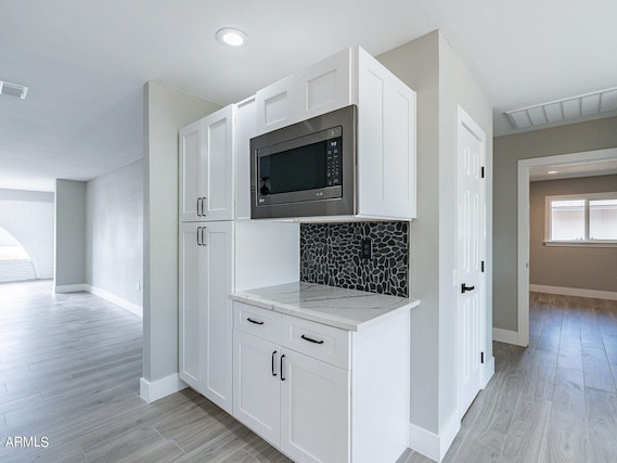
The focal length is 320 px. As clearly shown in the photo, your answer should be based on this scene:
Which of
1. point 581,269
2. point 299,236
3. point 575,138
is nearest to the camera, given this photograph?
point 299,236

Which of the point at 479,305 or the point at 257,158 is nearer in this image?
the point at 257,158

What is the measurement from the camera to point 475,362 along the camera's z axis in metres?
2.52

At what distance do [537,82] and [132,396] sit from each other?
162 inches

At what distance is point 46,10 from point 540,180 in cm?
807

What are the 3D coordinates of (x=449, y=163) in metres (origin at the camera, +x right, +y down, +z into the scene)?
(0.88, -0.43, 1.96)

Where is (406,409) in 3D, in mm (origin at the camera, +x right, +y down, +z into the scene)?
(589, 1070, 1899)

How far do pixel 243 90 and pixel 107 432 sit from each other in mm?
2740

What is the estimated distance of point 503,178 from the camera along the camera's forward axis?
12.2 ft

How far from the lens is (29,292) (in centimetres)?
718

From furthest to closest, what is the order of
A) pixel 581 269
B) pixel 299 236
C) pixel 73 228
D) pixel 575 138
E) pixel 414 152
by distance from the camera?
pixel 73 228, pixel 581 269, pixel 575 138, pixel 299 236, pixel 414 152

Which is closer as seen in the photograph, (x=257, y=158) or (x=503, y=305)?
(x=257, y=158)

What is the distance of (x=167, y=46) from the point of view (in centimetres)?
209

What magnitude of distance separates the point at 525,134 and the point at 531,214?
4040 mm

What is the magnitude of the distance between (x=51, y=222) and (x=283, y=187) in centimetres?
968

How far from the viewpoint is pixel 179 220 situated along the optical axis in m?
2.74

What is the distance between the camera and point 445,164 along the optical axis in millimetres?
1911

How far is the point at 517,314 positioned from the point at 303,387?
3.12 meters

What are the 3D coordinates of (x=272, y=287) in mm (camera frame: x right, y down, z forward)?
(-260, 415, 2351)

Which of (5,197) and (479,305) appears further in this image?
(5,197)

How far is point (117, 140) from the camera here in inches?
168

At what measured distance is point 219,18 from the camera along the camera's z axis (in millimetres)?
1808

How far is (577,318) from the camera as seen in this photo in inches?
185
